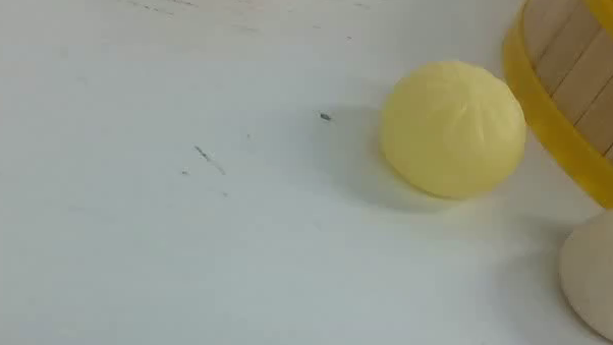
Operator: Can you tell how far point (261, 263) is from the camera? Report lengths in inches. Reply in plain English.
Robot: The depth of point (261, 263) is 11 inches.
Operator: What's the camera depth reading for point (371, 63)? Report lengths in inches. Reply in plain English.
Robot: From where the picture was taken, point (371, 63) is about 16 inches away.
Operator: Point (437, 132) is how far from point (235, 64)? Report lengths in inches. Reply in plain English.
Robot: The 3D distance between point (235, 64) and point (437, 132) comes to 3 inches.
Operator: What is the depth value of point (448, 148)? Report lengths in inches. Reply in plain English.
Robot: Point (448, 148) appears at a camera distance of 13 inches.
Operator: Along the viewing direction, how far away is point (437, 132)? Report lengths in inches. Reply in plain English.
Robot: Point (437, 132) sits 13 inches from the camera.
Operator: How far from the camera would you say point (176, 147) is? Report lengths in inches. Reply in plain English.
Robot: The camera is separated from point (176, 147) by 12 inches.
Operator: Range to point (235, 64)? Report lengths in inches. Reply in plain English.
Robot: The camera is separated from point (235, 64) by 14 inches.
Operator: How far into the scene is point (10, 218), counting from the camera? Report lengths in inches. Reply in plain English.
Robot: The camera depth at point (10, 218) is 10 inches.
